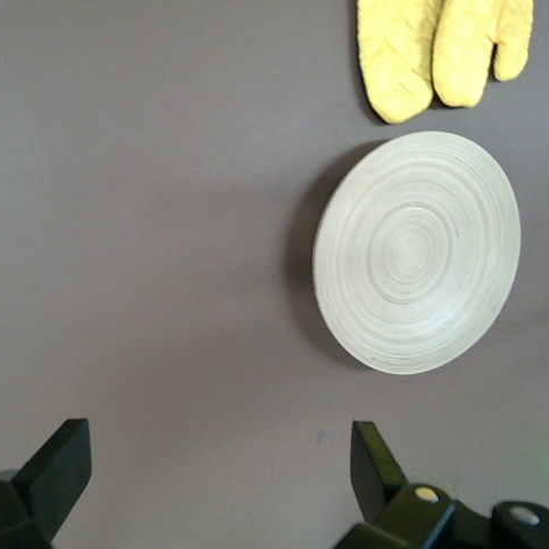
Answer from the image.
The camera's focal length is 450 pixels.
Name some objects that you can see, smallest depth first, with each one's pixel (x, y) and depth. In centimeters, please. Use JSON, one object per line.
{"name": "yellow oven mitt", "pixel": [395, 38], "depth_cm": 50.0}
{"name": "yellow oven mitt", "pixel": [467, 33], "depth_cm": 50.8}
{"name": "white round plate", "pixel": [418, 248], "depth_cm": 56.8}

